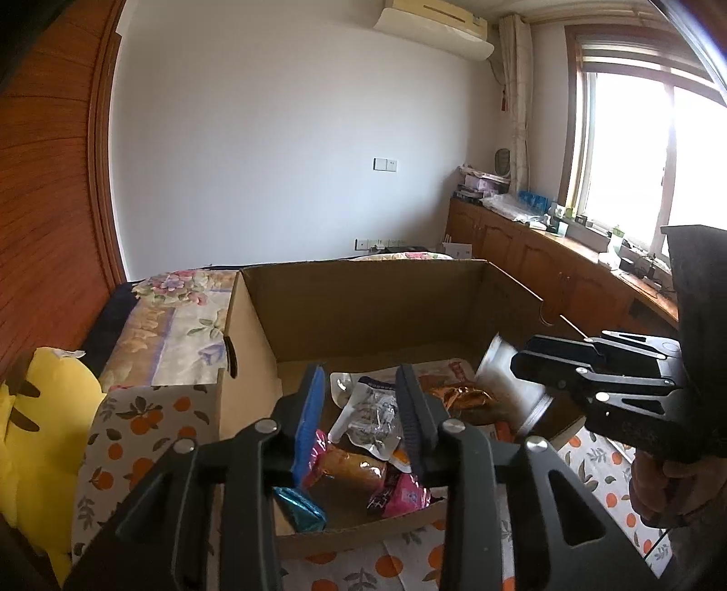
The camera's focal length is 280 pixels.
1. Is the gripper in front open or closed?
Open
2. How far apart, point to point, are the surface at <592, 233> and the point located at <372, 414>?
1.8 metres
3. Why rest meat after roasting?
To help it keep its juices
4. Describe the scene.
An open cardboard box holding shiny wrapped packets sits on a surface covered with patterned cloth, with black gripper parts in the foreground. Behind it are a pale wall with an air conditioner, a long wooden cabinet and a bright window. Something yellow and plush-looking is at the left edge.
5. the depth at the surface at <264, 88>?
1.3 metres
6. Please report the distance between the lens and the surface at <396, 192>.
1.9 metres
